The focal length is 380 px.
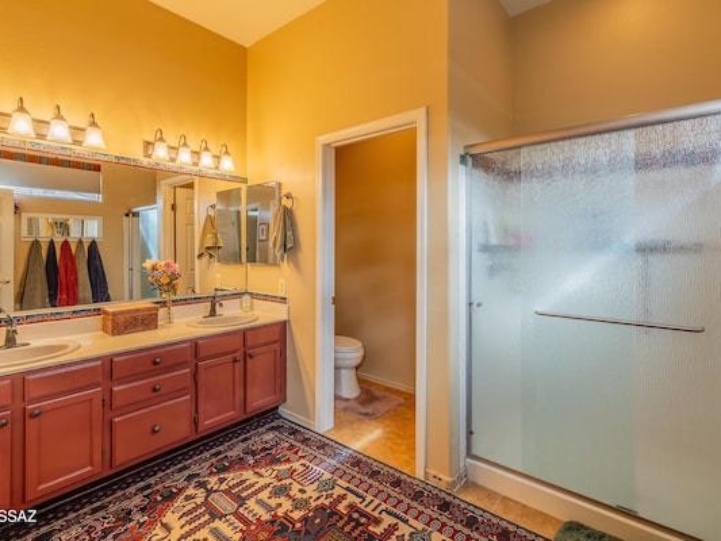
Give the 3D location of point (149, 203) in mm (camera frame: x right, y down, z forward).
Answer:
(-1530, -485, 2760)

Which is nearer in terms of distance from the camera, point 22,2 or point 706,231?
point 706,231

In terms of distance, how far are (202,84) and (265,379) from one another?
7.77 feet

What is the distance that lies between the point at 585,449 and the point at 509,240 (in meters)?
1.15

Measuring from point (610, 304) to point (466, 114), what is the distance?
1.31 meters

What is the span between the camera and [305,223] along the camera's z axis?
9.49 feet

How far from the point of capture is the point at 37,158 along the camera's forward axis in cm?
225

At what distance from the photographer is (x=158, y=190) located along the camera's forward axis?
2.81 m

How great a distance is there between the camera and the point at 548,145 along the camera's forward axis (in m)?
2.03

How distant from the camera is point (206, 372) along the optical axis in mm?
2516

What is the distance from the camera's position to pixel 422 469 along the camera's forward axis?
88.1 inches

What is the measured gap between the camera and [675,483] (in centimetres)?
171

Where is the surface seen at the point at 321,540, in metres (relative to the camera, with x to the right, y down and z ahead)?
(-0.18, 1.25, 1.77)

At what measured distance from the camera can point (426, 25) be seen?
7.18 ft

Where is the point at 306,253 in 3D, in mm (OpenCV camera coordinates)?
(-409, -128, 2887)

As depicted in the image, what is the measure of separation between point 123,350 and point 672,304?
2.76m

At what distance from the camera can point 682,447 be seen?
5.56 feet

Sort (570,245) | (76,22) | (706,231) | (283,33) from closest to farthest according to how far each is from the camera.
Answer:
(706,231), (570,245), (76,22), (283,33)

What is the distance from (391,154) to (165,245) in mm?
2192

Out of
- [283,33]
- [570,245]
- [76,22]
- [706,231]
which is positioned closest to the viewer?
[706,231]

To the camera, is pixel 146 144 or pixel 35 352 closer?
pixel 35 352

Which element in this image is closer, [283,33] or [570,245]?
[570,245]

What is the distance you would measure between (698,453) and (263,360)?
2.52 meters
